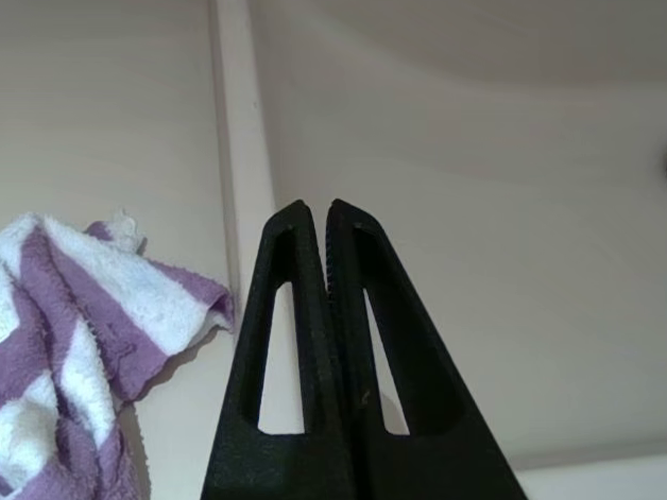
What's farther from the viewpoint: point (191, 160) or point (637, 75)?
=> I think point (637, 75).
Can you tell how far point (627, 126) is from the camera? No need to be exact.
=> 45 cm or so.
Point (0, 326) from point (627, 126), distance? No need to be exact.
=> Estimated: 38 cm.
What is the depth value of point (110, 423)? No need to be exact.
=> Roughly 23 cm.
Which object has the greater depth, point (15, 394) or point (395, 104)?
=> Point (395, 104) is farther.
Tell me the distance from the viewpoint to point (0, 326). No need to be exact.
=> It's 24 cm away.
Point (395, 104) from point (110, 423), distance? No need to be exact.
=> It comes to 29 cm.
